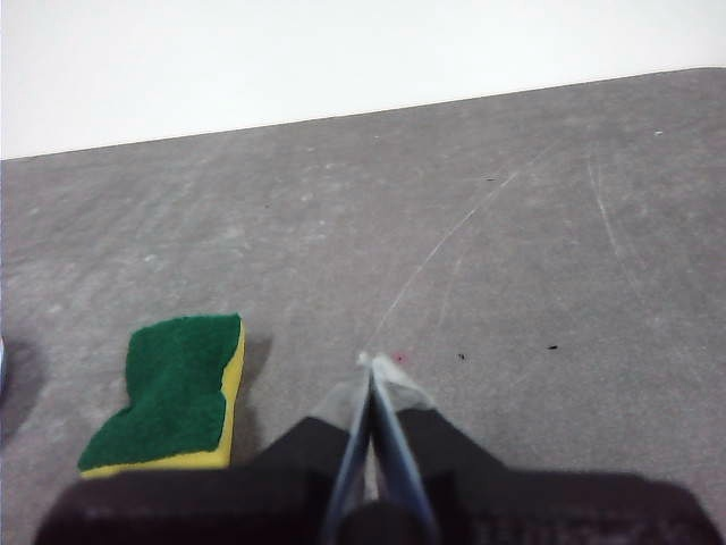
What's the z-distance of the surface at (659, 489) from the camera in m?
0.06 m
what is distance of the surface at (433, 365) to the camera
Report lengths in m.
0.30 m
distance camera the surface at (558, 106)
Report lengths in m.
0.65 m
the depth at the surface at (607, 382) in m?
0.27 m
